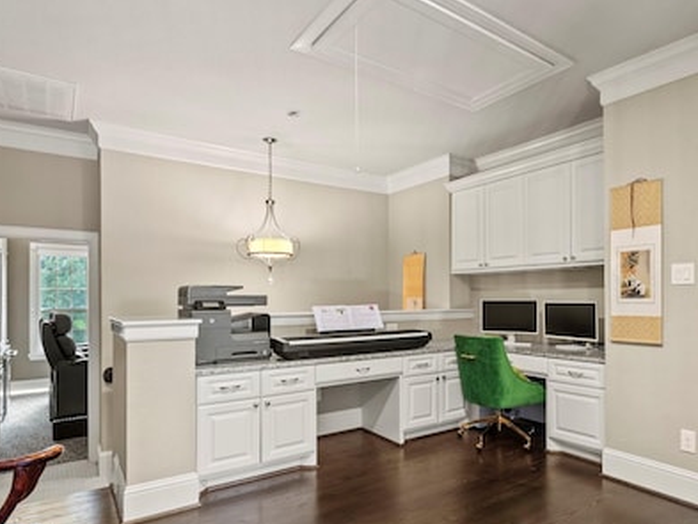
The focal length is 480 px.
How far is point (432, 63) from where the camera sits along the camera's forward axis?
3.00 metres

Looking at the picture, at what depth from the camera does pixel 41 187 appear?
4.38 meters

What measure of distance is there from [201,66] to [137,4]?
63 cm

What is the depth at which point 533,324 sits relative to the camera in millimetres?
4129

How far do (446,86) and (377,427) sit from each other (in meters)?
2.89

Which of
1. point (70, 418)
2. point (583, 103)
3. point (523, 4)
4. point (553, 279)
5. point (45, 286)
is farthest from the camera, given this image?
point (45, 286)

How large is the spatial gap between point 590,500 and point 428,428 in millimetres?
1609

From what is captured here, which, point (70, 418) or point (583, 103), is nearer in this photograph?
point (583, 103)

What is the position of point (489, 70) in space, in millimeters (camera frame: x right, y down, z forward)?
(915, -1219, 3052)

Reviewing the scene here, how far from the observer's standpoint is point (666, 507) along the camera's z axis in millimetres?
2501

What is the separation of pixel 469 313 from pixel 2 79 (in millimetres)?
4092

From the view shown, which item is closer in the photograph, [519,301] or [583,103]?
[583,103]

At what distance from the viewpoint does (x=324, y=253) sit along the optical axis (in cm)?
530

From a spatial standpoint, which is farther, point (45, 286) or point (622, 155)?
point (45, 286)

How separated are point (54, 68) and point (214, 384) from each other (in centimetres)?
217

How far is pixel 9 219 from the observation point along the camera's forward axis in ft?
13.9

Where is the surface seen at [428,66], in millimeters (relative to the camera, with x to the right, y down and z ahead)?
(523, -1216, 3048)

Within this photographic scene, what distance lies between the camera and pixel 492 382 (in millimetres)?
3584

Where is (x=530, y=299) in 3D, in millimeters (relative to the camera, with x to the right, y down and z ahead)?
(1771, 365, 4441)

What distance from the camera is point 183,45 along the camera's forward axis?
2939 millimetres

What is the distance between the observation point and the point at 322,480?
10.7 ft

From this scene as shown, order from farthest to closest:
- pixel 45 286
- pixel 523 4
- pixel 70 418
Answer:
1. pixel 45 286
2. pixel 70 418
3. pixel 523 4

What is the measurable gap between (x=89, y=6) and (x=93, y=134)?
1921 mm
